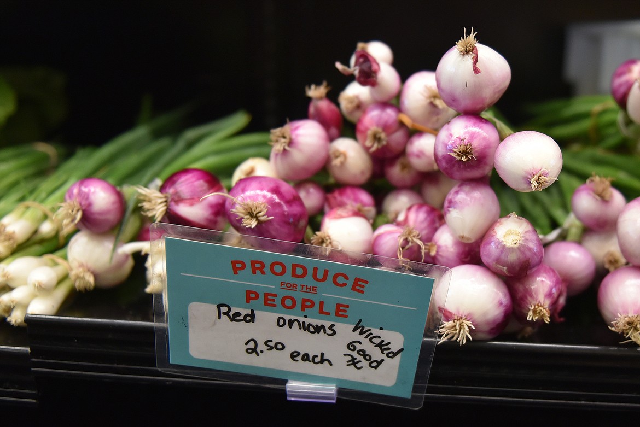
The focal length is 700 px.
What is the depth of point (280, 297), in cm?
46.5
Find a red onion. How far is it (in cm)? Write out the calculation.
Position in the image: (187, 200)
Edge pixels: (139, 196), (224, 203)
Size in the image = sqrt((224 - 139)^2 + (203 - 196)^2) = 85 px
Actual size ≈ 6.2 cm
Depth = focal length * actual size / size in the image = 700 * 6.2 / 85 = 51.1 cm
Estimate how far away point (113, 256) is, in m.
0.552
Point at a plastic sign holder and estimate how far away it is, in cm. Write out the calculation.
Position in the image: (293, 317)
Edge pixels: (150, 279), (434, 343)
Size in the image = sqrt((434 - 150)^2 + (343 - 279)^2) = 291 px
Actual size ≈ 19.6 cm
Depth = focal length * actual size / size in the image = 700 * 19.6 / 291 = 47.1 cm
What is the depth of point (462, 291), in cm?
46.8
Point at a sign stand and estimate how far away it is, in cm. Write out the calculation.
Position in the image: (311, 392)
Edge pixels: (286, 389), (337, 394)
Size in the image = sqrt((337 - 286)^2 + (394 - 389)^2) = 51 px
Actual size ≈ 3.6 cm
Depth = focal length * actual size / size in the image = 700 * 3.6 / 51 = 49.4 cm
